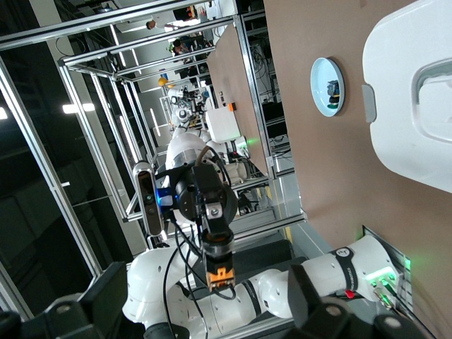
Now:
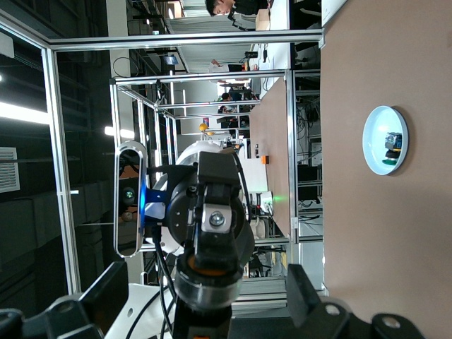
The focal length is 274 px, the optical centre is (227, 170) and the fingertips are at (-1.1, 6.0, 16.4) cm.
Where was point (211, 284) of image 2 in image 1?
[220, 245]
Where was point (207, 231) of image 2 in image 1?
[211, 218]
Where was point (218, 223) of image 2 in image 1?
[215, 213]
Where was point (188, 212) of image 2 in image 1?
[195, 206]
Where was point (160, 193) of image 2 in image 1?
[166, 189]
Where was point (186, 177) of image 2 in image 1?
[183, 175]
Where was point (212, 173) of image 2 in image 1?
[206, 185]
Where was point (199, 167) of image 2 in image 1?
[198, 181]
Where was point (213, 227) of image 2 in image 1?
[213, 215]
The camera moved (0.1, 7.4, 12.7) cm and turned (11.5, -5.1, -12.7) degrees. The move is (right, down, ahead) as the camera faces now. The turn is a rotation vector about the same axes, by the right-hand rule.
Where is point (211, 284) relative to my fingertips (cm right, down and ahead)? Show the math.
In image 1: (220, 245)
Lens distortion: small
With the camera's turn undone = (220, 245) rotated by (-11.5, 5.1, 12.7) degrees = (221, 307)
Parallax in y = 307 - 284 = 23 px
Pixels from centre = 307 - 170 = 137 px
Depth = (focal length * move down - pixels from centre * move ahead) / parallax = (274 * 7.4 - 137 * 12.7) / 23 = (2027.6 - 1739.9) / 23 = 287.7 / 23 = 12.5 cm
Right of the camera = (x - centre x) * depth / focal length = (211 - 227) * 12.5 / 274 = -0.7 cm
Down from the camera = (y - centre y) * depth / focal length = (284 - 170) * 12.5 / 274 = 5.2 cm
Offset = (right, down, depth) - fingertips = (-0.7, 5.2, 12.5) - (-1.1, 6.0, 16.4) = (0.4, -0.8, -3.9) cm
Between the fingers? maybe
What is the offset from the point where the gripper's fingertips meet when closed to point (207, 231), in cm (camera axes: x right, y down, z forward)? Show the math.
In image 1: (211, 218)
Lens distortion: small
With the camera's turn undone = (211, 218) rotated by (-11.5, 5.1, 12.7) degrees = (218, 275)
Parallax in y = 275 - 231 = 44 px
Pixels from centre = 275 - 170 = 105 px
Depth = (focal length * move down - pixels from centre * move ahead) / parallax = (274 * 7.4 - 105 * 12.7) / 44 = (2027.6 - 1333.5) / 44 = 694.1 / 44 = 15.8 cm
Right of the camera = (x - centre x) * depth / focal length = (207 - 227) * 15.8 / 274 = -1.2 cm
Down from the camera = (y - centre y) * depth / focal length = (231 - 170) * 15.8 / 274 = 3.5 cm
Offset = (right, down, depth) - fingertips = (-1.2, 3.5, 15.8) - (-1.1, 6.0, 16.4) = (-0.1, -2.5, -0.6) cm
Between the fingers? no
